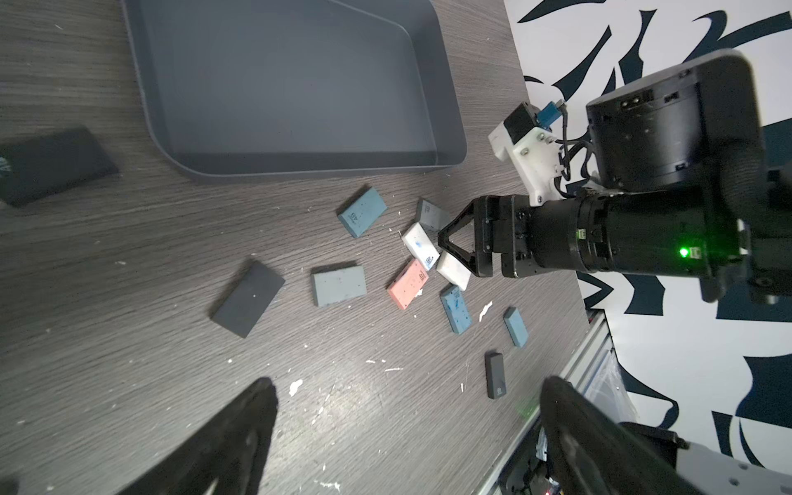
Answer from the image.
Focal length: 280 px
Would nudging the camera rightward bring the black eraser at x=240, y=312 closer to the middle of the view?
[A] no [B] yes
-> [A]
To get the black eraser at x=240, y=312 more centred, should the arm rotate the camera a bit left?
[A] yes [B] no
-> [A]
